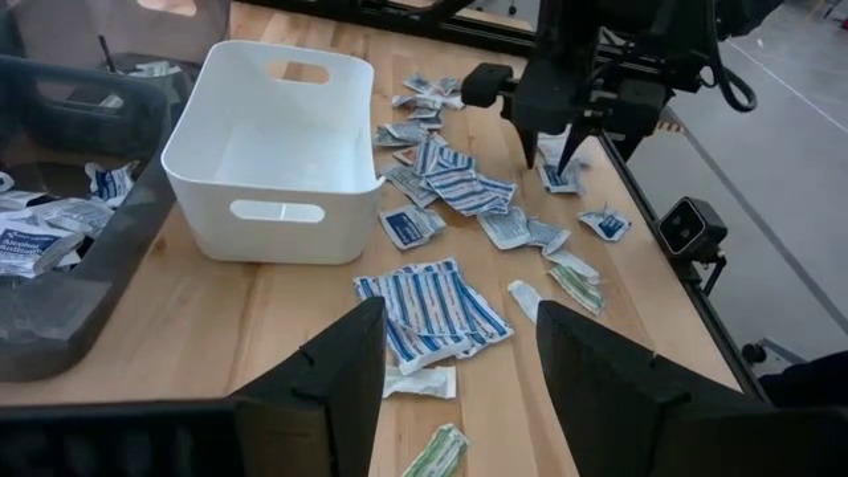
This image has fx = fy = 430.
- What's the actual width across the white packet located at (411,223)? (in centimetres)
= 4.9
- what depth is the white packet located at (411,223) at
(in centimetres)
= 37.8
